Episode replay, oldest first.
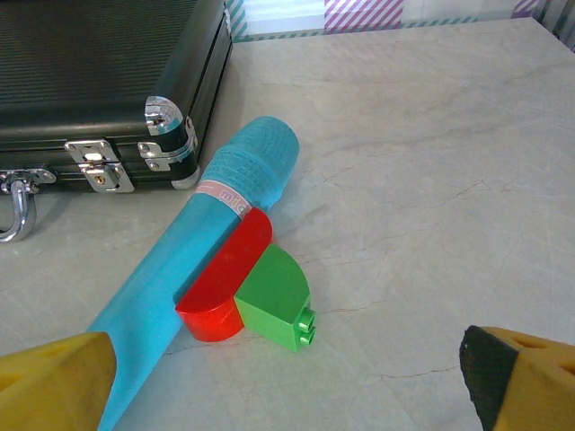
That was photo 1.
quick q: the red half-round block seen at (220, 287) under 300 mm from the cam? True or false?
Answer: true
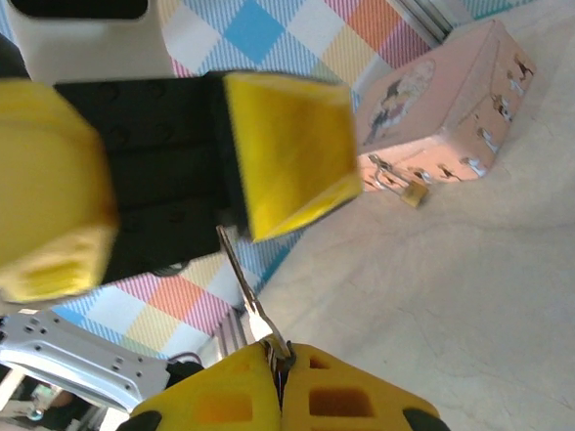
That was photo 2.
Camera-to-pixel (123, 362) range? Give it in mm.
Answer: 454 mm
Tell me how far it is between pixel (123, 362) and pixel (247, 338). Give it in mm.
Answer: 277 mm
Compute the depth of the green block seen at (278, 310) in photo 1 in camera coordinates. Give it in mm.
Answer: 144 mm
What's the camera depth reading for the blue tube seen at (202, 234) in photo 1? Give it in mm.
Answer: 169 mm
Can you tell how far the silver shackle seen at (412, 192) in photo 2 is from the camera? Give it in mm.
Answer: 514 mm
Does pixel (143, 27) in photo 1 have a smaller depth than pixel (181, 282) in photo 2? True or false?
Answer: true
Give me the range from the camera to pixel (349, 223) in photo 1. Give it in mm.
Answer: 210 mm
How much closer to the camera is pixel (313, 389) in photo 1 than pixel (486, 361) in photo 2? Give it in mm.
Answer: 173 mm
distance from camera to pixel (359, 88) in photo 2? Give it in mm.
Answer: 806 mm
